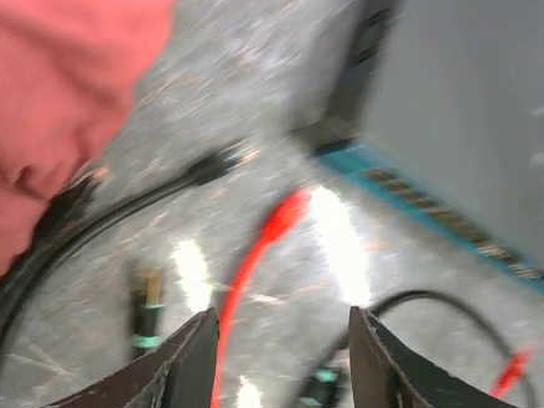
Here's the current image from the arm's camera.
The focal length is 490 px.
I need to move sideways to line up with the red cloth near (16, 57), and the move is 10.0 centimetres to the left.
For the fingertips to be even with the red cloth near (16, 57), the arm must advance 9.3 centimetres.
